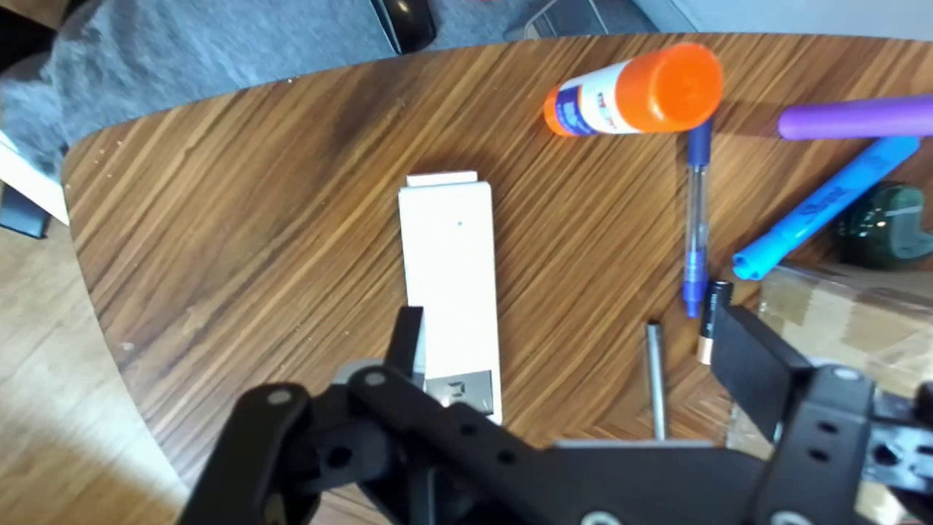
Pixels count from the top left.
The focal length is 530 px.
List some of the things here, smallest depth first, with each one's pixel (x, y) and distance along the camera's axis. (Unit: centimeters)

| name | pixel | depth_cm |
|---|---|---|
| orange glue stick | [676, 87] | 17.2 |
| purple marker | [908, 116] | 23.2 |
| cardboard box | [880, 324] | 23.6 |
| white rectangular device | [446, 219] | 25.4 |
| blue marker | [755, 260] | 29.1 |
| blue pen | [695, 281] | 29.6 |
| gray metal rod | [654, 329] | 30.1 |
| gray fabric | [112, 62] | 66.7 |
| white rectangular device | [48, 193] | 72.8 |

